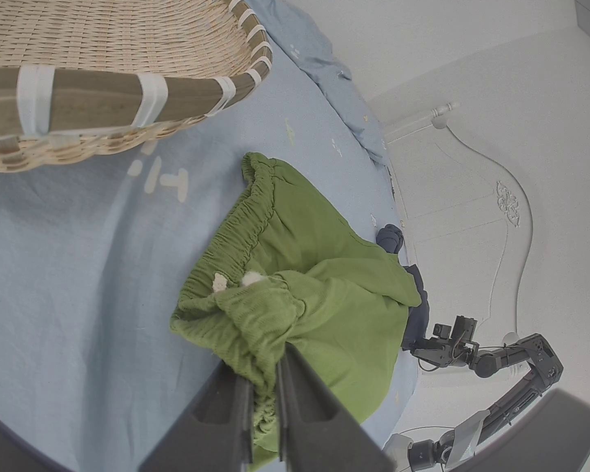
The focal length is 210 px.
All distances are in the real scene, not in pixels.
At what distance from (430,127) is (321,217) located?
4.419ft

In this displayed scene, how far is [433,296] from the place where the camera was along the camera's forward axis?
0.872m

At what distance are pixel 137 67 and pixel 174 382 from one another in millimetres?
223

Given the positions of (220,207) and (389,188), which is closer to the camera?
(220,207)

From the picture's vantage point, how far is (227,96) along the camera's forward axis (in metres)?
0.067

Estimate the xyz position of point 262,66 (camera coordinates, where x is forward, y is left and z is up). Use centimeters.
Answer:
(9.3, 1.5, 9.0)

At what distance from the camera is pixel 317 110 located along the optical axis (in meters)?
0.444

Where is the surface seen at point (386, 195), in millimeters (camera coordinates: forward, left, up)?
(899, -404, 173)

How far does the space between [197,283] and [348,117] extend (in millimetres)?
713

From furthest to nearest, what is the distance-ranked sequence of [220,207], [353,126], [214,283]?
1. [353,126]
2. [220,207]
3. [214,283]

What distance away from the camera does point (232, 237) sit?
14.5cm

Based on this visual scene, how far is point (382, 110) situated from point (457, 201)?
38.94 inches

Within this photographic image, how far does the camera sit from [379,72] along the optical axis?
135.5cm

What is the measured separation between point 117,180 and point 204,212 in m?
0.062

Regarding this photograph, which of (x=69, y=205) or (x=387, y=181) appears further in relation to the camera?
(x=387, y=181)

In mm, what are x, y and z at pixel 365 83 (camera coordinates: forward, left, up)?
(1455, -599, 1204)

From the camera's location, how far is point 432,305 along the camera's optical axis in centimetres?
86.6

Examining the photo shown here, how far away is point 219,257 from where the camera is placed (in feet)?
0.432

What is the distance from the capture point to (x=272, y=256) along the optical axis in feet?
0.552

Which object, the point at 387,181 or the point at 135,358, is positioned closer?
the point at 135,358

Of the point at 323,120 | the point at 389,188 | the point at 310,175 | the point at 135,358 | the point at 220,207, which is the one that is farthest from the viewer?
the point at 389,188

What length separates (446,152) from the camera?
101.4 centimetres

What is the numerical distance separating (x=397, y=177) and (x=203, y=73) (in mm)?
1262
